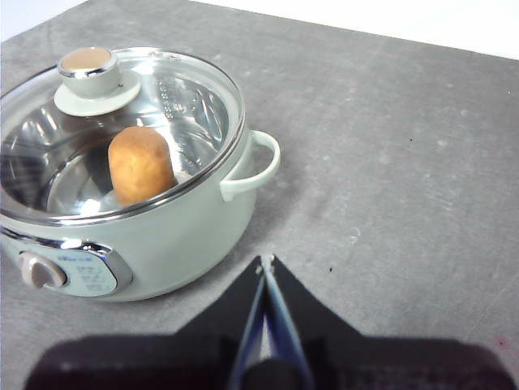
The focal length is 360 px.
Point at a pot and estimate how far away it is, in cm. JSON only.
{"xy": [78, 244], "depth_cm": 26.5}
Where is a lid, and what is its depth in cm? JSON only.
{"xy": [54, 174], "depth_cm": 39.2}
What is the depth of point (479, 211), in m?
0.414
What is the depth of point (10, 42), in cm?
74.0
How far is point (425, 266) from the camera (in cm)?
37.1
